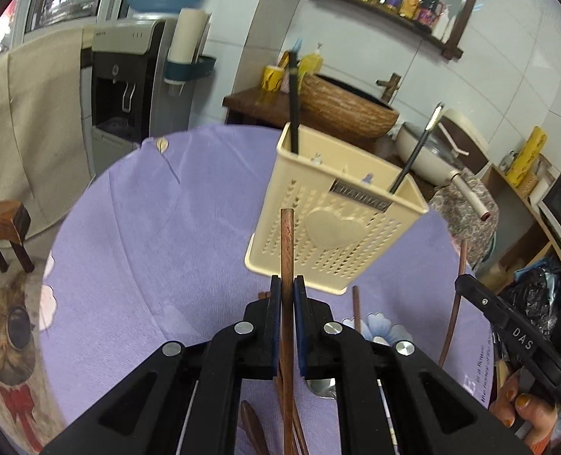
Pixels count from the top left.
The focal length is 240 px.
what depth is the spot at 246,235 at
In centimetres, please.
about 30.3 centimetres

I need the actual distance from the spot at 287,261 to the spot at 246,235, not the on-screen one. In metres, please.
about 0.188 metres

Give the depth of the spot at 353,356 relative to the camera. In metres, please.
about 0.062 metres

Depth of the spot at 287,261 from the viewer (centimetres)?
about 12.1 centimetres

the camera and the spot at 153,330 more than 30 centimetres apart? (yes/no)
no

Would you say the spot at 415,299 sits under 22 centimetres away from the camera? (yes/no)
no

